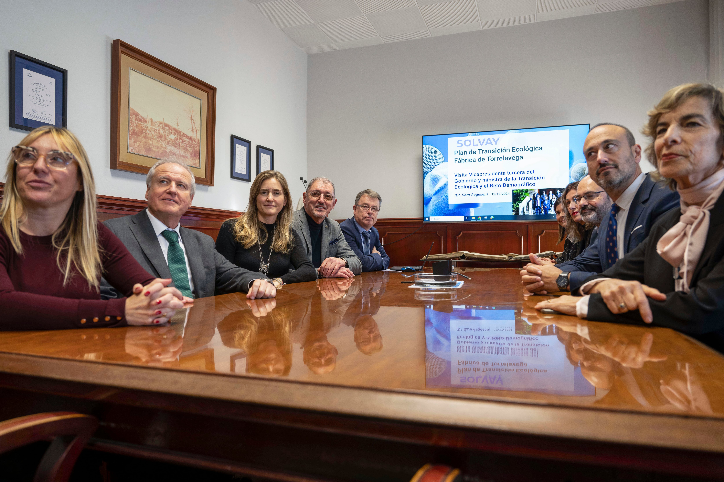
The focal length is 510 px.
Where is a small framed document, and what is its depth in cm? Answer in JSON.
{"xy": [37, 93], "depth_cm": 251.7}
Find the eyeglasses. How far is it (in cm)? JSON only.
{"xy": [33, 157], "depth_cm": 132.7}
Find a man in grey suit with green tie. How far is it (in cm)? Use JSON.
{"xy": [182, 242], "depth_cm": 204.7}
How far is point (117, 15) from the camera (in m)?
2.963
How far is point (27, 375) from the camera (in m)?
0.985
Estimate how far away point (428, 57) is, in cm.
503.7
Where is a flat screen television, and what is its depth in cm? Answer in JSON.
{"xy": [500, 173], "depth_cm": 468.4}
